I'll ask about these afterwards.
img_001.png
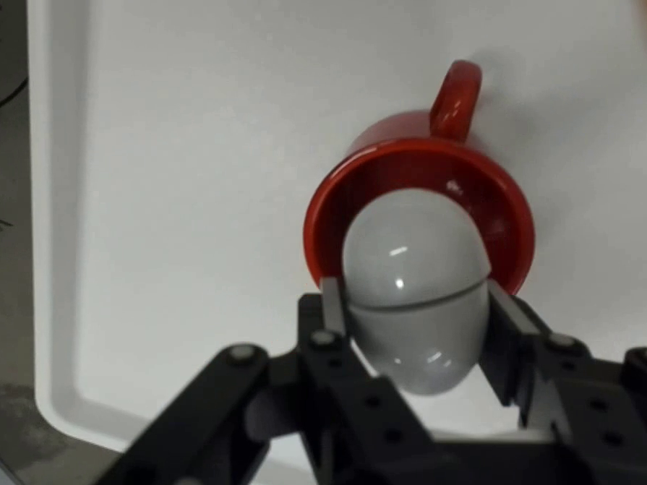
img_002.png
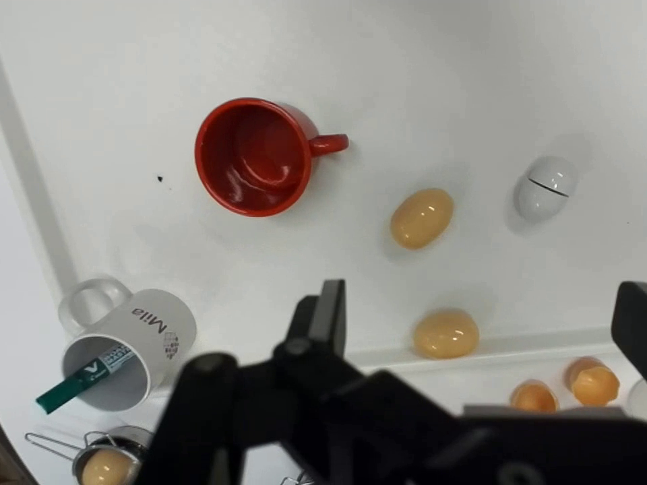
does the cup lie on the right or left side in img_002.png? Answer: left
